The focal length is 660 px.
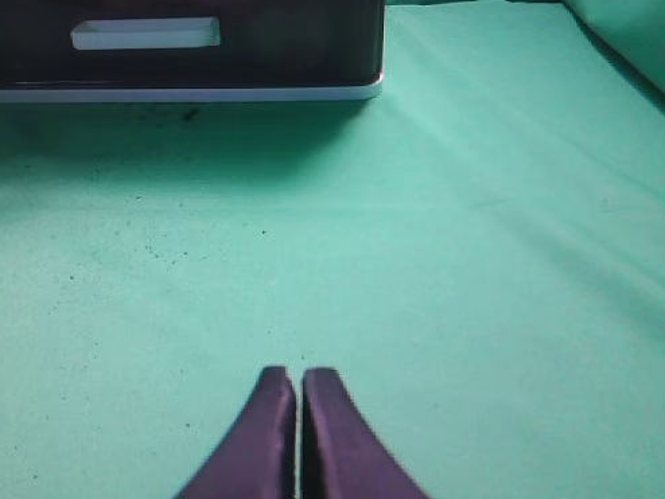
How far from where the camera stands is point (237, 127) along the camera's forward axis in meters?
0.460

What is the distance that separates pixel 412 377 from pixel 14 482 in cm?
16.1

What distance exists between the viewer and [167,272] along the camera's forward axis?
0.340 m

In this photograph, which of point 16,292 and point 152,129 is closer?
point 16,292

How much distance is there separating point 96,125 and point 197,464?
0.983ft

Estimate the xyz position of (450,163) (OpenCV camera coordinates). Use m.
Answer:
(0.073, -0.054, 0.413)

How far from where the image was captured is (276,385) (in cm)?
10.6

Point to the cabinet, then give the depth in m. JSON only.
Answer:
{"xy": [372, 20], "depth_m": 0.456}

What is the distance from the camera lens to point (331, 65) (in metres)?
0.473

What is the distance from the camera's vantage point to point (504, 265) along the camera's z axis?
33.8cm

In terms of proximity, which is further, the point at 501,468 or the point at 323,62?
the point at 323,62

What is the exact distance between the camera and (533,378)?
282 millimetres

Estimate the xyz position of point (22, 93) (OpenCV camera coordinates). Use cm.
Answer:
(-23.8, -12.0, 49.4)

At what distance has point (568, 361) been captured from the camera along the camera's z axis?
289 millimetres

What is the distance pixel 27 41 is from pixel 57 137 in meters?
0.082

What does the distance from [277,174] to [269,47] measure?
0.113 meters

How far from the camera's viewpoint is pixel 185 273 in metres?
0.339
